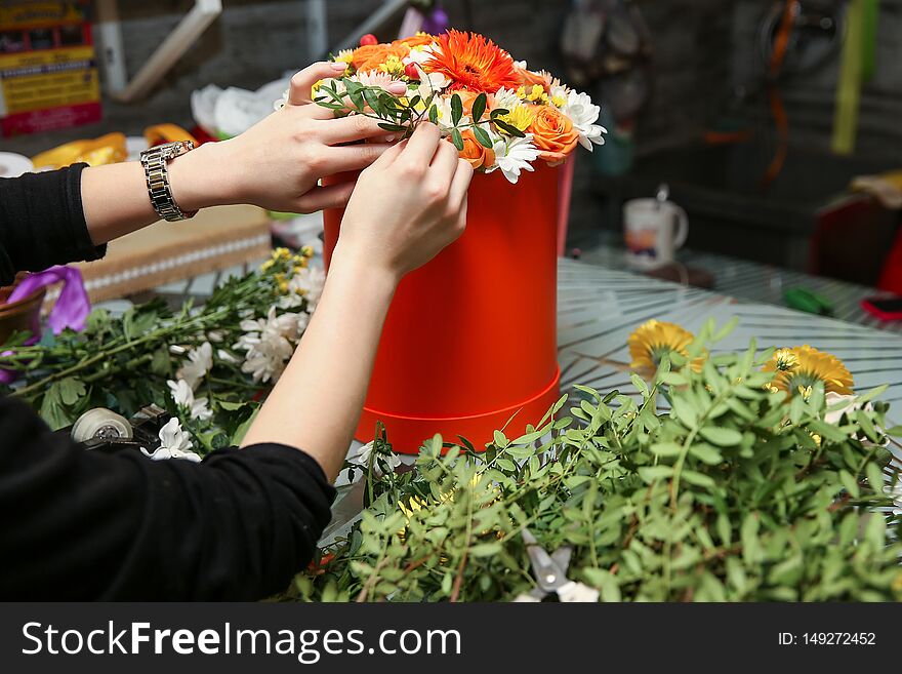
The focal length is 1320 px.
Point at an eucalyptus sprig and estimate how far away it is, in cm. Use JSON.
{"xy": [413, 110], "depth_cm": 93.1}
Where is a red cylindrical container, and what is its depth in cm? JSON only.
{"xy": [473, 322], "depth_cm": 100.3}
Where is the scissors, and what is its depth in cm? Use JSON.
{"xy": [554, 575], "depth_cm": 77.6}
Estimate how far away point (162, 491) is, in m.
0.744
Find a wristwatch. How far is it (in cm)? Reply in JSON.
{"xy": [162, 179], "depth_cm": 101.4}
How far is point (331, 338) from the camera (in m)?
0.805
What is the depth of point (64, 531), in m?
0.718
